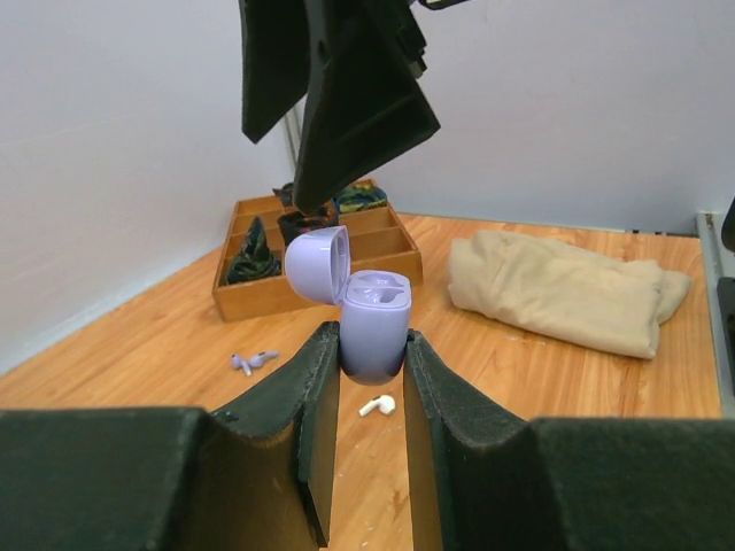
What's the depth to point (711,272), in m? 0.523 m
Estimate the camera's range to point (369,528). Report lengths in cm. 30.8 cm
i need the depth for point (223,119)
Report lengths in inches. 31.2 in
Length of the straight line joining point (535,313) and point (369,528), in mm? 264 mm
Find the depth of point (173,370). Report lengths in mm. 492 mm
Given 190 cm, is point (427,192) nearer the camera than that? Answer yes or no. Yes
